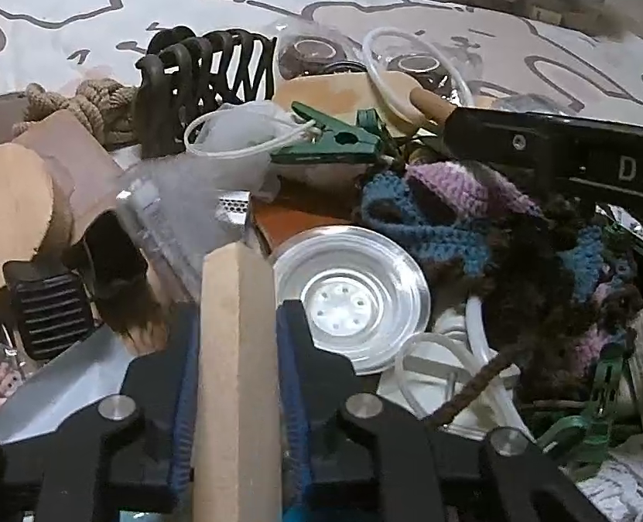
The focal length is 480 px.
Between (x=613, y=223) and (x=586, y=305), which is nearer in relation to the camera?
(x=586, y=305)

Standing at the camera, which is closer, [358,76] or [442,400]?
[442,400]

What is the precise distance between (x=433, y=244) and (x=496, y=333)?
40mm

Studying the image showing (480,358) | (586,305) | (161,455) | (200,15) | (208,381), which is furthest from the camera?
(200,15)

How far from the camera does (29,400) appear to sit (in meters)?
0.110

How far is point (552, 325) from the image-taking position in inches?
6.17

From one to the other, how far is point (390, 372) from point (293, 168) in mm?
108

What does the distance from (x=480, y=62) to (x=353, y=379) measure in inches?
15.55

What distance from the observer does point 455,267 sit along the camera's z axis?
0.161 m

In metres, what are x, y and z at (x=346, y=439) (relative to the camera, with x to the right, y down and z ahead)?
(0.005, 0.031, 0.079)

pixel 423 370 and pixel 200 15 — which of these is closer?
pixel 423 370

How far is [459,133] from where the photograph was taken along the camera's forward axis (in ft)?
0.526

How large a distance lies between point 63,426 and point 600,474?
15.4 centimetres

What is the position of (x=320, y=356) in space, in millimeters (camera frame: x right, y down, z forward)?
(0, 20, 99)

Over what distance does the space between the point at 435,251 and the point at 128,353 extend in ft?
0.353

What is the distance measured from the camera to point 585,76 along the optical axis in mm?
429

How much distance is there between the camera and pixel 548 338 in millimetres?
156

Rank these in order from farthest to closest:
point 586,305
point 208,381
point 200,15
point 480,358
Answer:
point 200,15 > point 586,305 > point 480,358 > point 208,381

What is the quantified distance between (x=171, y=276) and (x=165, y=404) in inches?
2.26

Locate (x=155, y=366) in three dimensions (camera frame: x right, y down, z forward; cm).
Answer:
(-3.3, 2.2, 9.2)

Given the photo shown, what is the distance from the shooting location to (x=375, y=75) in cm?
23.7

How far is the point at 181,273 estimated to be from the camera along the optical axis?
0.132 meters

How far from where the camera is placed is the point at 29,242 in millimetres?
142
